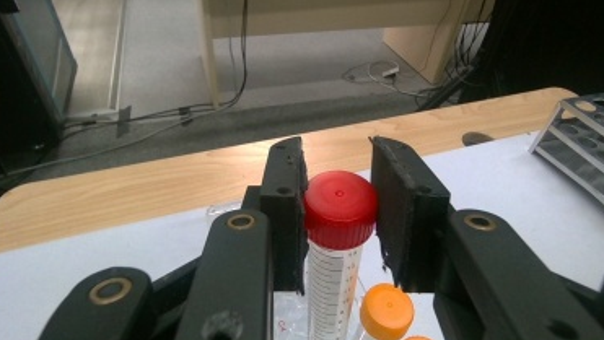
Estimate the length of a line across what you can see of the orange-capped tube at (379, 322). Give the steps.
Real span ≈ 1.9 cm
Edges: (359, 317), (406, 330)
Span in pixels = sqrt((406 - 359)^2 + (330 - 317)^2) = 49 px
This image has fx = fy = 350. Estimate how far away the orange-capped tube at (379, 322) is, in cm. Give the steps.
Depth = focal length * real span / span in pixels = 350 * 1.9 / 49 = 13.6 cm
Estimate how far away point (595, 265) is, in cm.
30.7
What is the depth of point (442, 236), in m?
0.077
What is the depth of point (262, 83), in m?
1.786
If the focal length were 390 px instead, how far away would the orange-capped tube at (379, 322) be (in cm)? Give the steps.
Depth = focal length * real span / span in pixels = 390 * 1.9 / 49 = 15.1 cm
